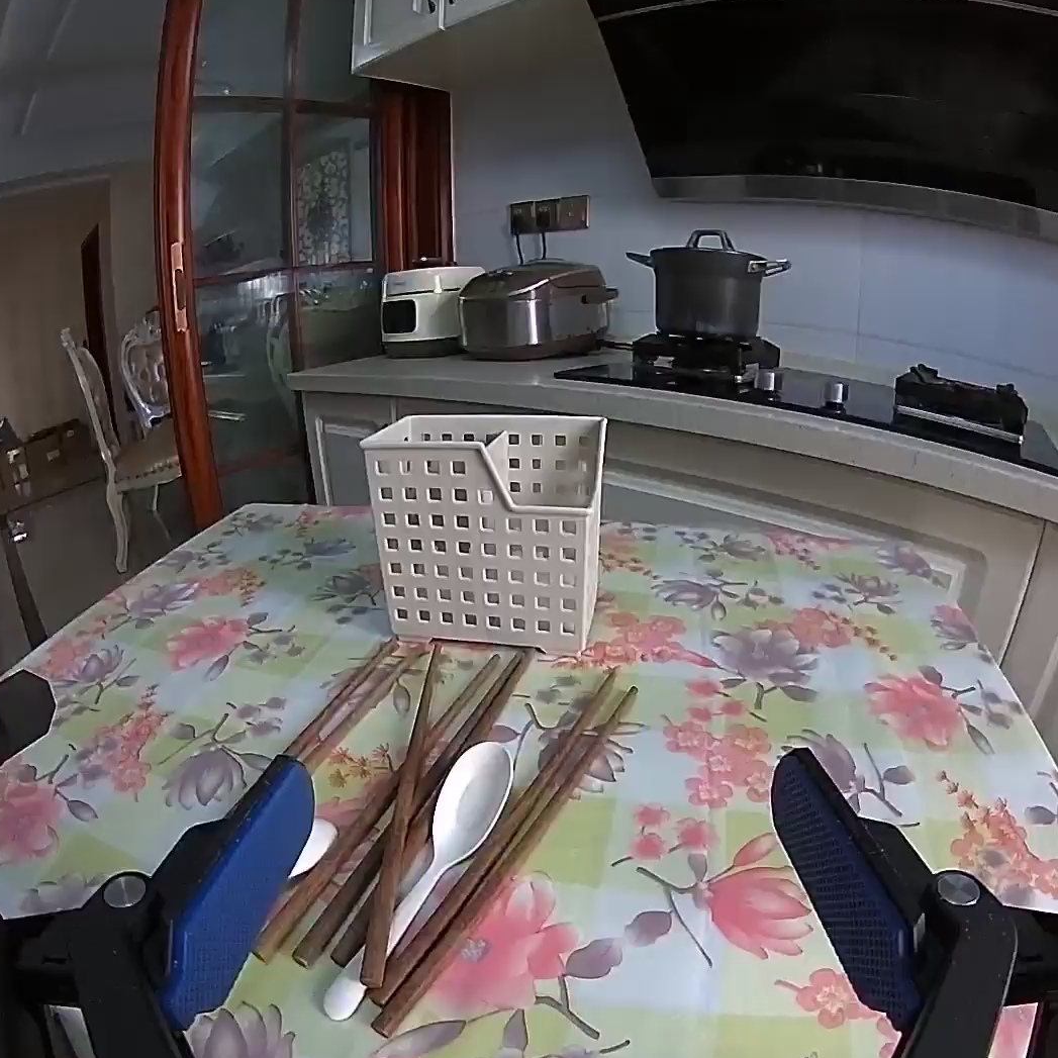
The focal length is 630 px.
To tow the stove @ (943, 410) toward the nearer side edge of the picture, do you pull it left?
No
Were both items moved onto the same ray from the camera without changing their distances, which would be the occluded one, the white spoon @ (471, 797) or the stove @ (943, 410)?
The stove
Is the stove @ (943, 410) closer to the image's right edge than to its left edge?
Yes
If the white spoon @ (471, 797) and the stove @ (943, 410) swapped places, would the white spoon @ (471, 797) look smaller to the camera afterward?
Yes
